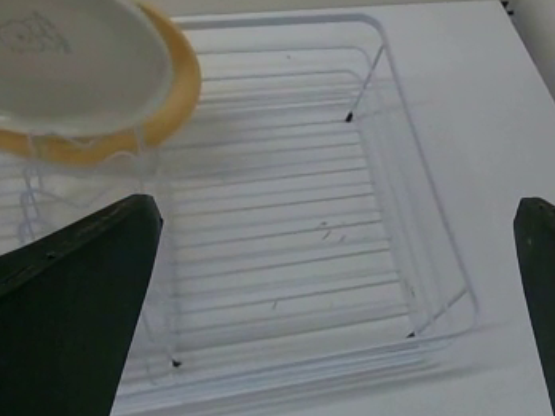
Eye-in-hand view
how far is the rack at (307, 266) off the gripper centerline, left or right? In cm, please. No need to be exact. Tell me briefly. My estimate is 4 centimetres left.
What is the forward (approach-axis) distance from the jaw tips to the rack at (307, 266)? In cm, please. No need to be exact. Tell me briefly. 18 centimetres.
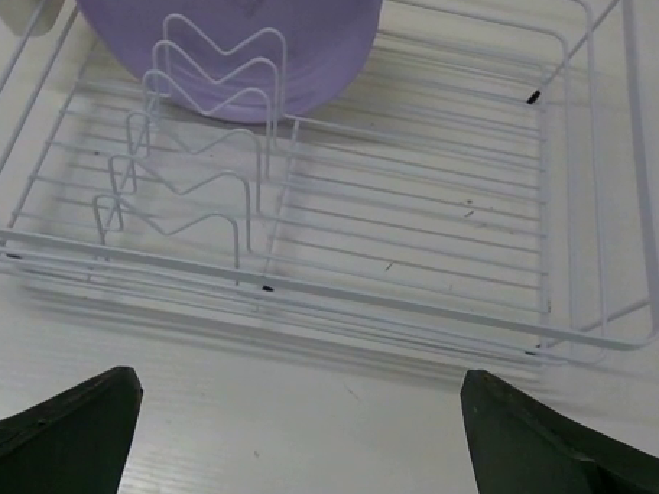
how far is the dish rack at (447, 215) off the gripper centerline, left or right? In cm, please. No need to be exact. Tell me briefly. My estimate is 10 centimetres right.
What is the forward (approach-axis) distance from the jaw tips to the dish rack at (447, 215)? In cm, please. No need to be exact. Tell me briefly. 25 centimetres.
